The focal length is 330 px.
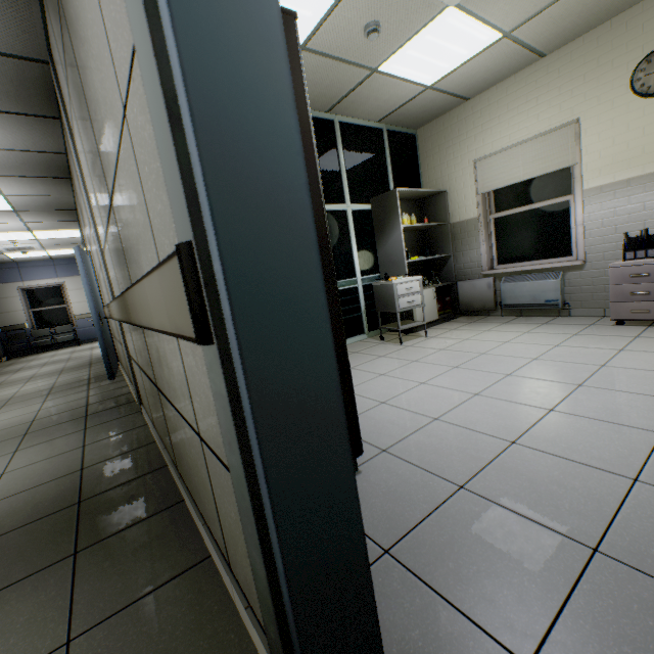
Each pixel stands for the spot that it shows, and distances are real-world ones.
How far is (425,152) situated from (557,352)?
4.16 metres

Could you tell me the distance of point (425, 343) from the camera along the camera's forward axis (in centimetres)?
425

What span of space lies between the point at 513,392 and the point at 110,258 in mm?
3207

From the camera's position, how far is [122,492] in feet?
6.38

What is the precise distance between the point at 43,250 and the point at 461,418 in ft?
43.5

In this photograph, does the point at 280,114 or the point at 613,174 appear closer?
the point at 280,114

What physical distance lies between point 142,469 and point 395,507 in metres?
1.70

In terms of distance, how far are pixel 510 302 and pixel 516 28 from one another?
326 cm

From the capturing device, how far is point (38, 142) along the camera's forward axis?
4.14 metres

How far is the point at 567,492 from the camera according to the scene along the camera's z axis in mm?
1391

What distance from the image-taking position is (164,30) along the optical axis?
0.51 metres

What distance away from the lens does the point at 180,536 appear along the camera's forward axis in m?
1.50

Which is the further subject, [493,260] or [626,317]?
[493,260]

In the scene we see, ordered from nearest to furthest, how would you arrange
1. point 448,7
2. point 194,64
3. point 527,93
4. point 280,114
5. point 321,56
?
1. point 194,64
2. point 280,114
3. point 448,7
4. point 321,56
5. point 527,93

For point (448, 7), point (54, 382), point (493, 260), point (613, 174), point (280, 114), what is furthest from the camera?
point (54, 382)

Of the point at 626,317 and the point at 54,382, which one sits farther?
the point at 54,382

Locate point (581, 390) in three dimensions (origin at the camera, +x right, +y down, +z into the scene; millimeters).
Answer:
(1773, 444, 2273)

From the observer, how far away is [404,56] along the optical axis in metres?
3.61

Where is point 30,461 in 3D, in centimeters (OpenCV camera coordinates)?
(-235, 107, 259)

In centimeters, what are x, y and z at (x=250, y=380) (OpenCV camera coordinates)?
(-13, 9, 57)

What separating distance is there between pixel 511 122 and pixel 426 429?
15.3 ft

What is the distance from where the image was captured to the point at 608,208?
3918mm

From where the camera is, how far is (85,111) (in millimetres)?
1743
